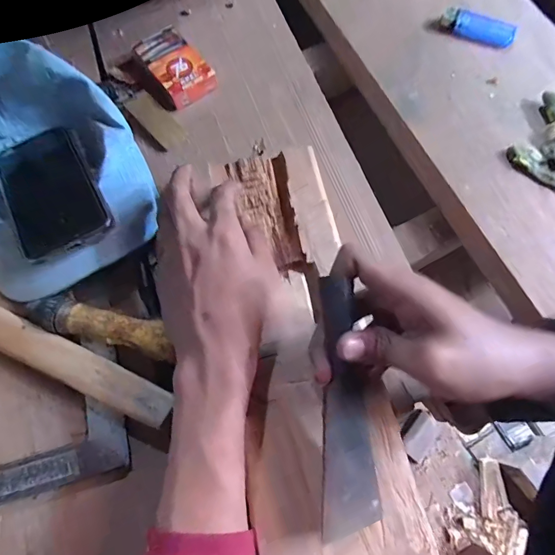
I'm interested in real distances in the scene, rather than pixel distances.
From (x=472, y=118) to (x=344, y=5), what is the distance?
0.203 meters

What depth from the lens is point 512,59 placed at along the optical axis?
429 millimetres

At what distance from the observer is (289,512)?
26.7cm

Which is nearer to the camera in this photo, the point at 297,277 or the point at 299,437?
the point at 299,437

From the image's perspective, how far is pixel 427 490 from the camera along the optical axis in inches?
35.92

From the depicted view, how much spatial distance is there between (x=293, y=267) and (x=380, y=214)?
0.102m

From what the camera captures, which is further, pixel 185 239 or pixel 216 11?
pixel 216 11

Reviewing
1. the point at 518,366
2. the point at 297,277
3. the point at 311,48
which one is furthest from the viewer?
the point at 311,48

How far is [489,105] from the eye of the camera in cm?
40.8

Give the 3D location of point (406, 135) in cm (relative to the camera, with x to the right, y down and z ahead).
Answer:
(13.4, -14.8, 40.4)

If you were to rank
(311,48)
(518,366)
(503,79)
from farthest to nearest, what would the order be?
(311,48), (503,79), (518,366)

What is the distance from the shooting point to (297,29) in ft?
1.616

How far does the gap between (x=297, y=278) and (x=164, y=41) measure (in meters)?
0.298

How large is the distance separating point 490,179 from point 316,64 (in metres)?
0.258

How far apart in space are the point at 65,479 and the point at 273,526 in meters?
0.158

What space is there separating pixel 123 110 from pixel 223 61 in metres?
0.122

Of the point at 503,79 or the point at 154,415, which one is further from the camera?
the point at 503,79

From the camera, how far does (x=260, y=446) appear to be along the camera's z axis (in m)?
0.280

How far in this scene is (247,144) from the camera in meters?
0.393

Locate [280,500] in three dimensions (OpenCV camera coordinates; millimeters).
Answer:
(2, 155, 269)

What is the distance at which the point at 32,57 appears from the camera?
0.359 metres

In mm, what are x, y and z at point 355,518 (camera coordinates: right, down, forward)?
(51, 157, 253)

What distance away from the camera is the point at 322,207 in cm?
34.3
